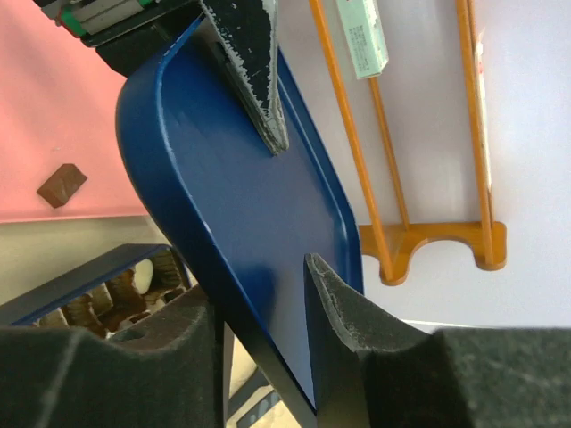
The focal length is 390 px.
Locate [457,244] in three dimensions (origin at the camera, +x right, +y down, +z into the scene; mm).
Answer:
(300, 54, 683)

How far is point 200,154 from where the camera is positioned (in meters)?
0.110

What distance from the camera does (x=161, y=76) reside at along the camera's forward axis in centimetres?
8.0

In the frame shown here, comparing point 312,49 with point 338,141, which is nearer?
point 312,49

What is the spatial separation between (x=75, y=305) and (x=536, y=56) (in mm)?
572

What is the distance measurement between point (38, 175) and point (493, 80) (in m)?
0.534

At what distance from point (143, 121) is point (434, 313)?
833mm

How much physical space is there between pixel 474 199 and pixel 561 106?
0.173 m

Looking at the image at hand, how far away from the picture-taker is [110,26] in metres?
0.114

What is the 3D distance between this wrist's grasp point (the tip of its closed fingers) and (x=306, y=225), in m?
0.056

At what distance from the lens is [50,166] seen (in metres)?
0.319

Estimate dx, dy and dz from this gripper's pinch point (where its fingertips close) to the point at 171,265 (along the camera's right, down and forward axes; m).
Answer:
(-0.103, 0.032, 0.219)

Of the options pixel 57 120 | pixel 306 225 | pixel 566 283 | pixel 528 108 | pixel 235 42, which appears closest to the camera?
pixel 235 42

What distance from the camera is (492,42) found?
488mm

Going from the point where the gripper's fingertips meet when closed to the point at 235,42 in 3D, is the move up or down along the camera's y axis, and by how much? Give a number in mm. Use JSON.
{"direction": "up", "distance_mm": 73}

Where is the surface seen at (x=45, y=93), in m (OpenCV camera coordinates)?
(-0.202, -0.101, 0.318)

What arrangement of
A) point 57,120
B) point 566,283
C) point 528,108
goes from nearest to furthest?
point 57,120 → point 528,108 → point 566,283

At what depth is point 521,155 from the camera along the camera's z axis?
1.808 ft

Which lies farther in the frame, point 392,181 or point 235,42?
point 392,181

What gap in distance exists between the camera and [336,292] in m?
0.101

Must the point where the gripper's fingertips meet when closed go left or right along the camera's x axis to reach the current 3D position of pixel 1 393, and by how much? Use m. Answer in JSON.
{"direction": "left", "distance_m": 0.017}

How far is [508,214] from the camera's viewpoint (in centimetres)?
60.9

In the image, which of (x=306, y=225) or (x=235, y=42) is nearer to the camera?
(x=235, y=42)

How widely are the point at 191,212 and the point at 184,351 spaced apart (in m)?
0.033

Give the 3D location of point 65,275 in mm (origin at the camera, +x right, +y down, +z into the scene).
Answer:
(-187, 52, 322)

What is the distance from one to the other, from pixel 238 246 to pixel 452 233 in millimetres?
591

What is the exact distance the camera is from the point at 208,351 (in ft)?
0.242
